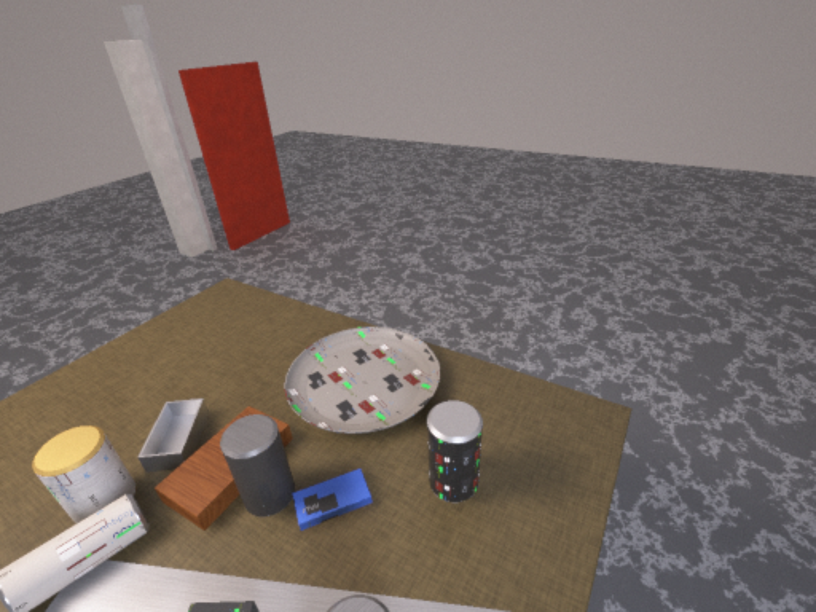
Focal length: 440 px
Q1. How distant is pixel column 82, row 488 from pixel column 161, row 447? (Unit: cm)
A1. 13.8 cm

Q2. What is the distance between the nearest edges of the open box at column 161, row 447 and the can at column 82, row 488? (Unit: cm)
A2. 1.7 cm

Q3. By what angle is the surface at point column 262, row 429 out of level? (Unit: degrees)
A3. 0°

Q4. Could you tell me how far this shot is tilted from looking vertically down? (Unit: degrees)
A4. 57°

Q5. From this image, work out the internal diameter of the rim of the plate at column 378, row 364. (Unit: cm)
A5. 25.9 cm

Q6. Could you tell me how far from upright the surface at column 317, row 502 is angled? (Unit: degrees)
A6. 90°

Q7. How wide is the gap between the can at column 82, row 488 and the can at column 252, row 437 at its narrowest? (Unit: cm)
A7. 15.1 cm

